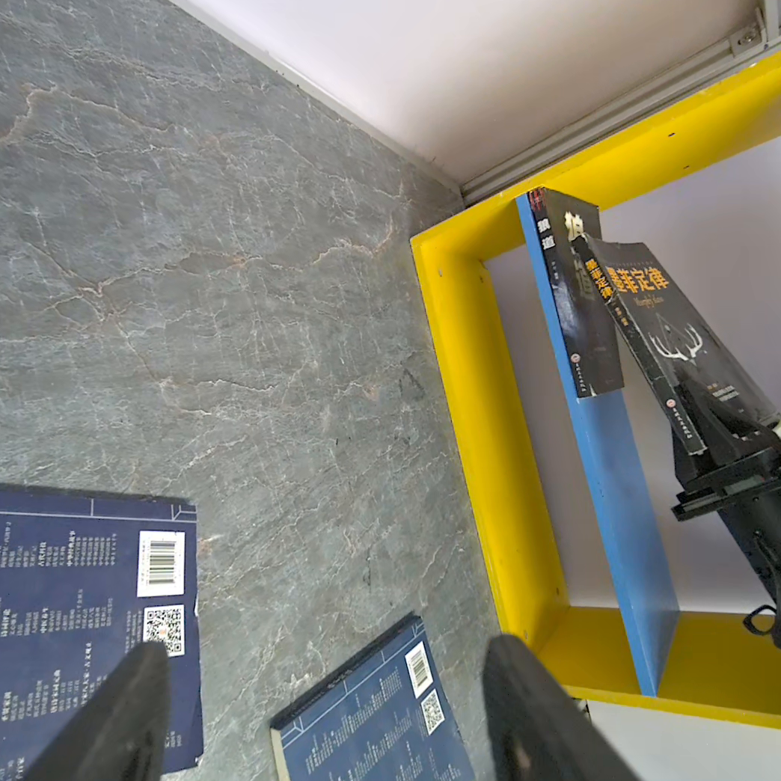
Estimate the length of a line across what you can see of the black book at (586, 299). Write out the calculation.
Physical size ≈ 20.8 cm
Edge pixels: (560, 193), (609, 391)
Size in pixels = √((609 - 560)² + (391 - 193)²) = 204 px
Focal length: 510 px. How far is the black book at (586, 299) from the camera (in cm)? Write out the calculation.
Distance = focal length · physical size / size in pixels = 510 · 20.8 / 204 = 52.0 cm
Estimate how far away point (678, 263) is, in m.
0.64
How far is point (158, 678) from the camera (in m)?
0.09
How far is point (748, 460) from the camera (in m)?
0.40
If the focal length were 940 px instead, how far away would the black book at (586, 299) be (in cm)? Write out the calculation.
Distance = focal length · physical size / size in pixels = 940 · 20.8 / 204 = 95.8 cm
